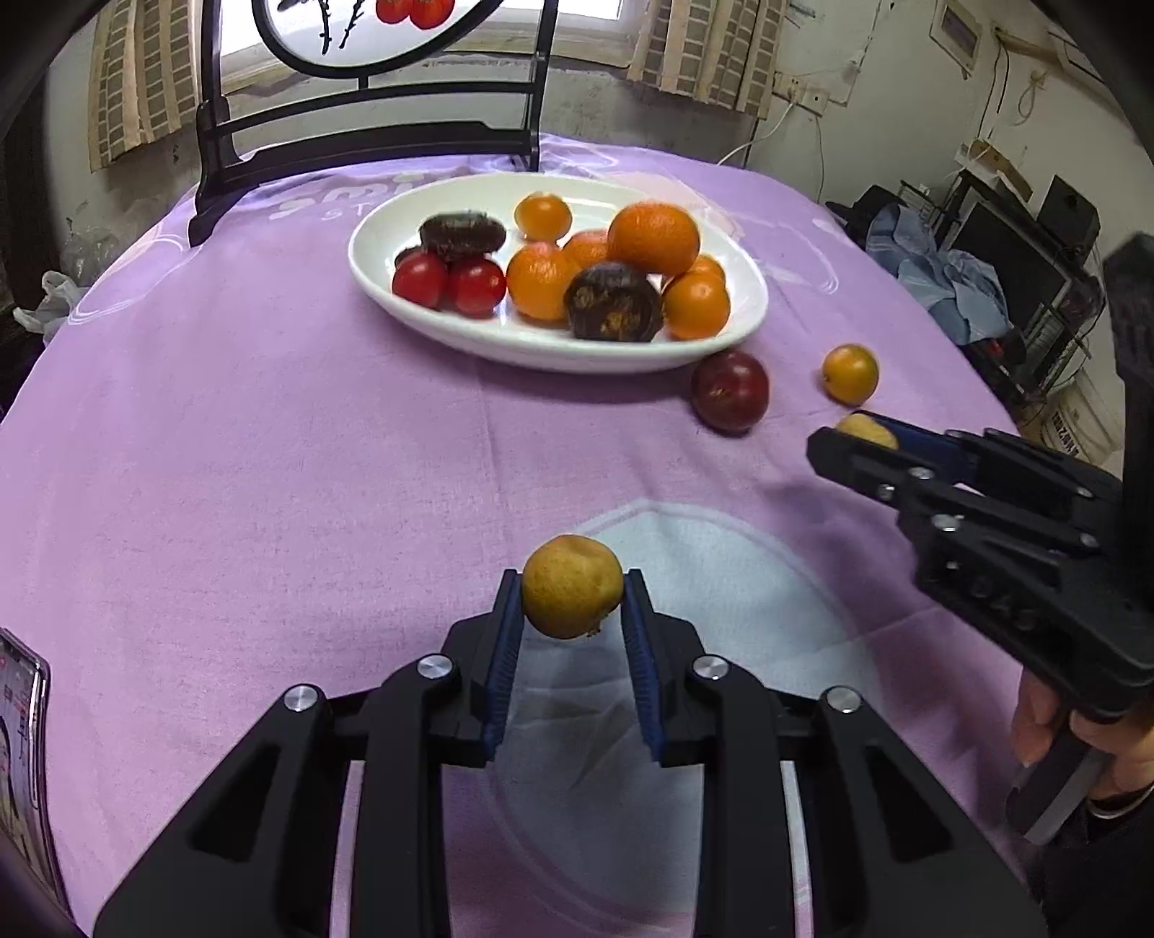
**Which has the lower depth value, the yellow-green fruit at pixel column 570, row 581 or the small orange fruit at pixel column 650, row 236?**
The yellow-green fruit is closer to the camera.

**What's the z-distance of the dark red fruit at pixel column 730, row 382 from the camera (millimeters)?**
186 mm, roughly.

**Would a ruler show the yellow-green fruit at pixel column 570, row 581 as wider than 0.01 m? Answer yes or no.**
yes

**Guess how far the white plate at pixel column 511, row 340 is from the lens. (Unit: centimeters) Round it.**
About 16 cm from the camera.

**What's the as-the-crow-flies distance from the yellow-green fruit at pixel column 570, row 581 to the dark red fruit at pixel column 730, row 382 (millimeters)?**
approx 125 mm

